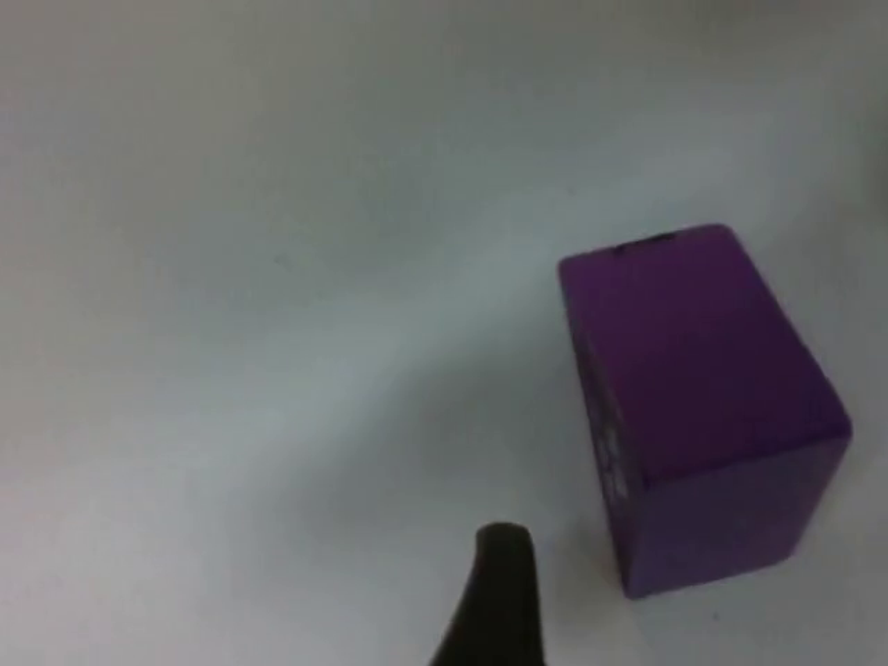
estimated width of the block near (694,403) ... 37 mm.
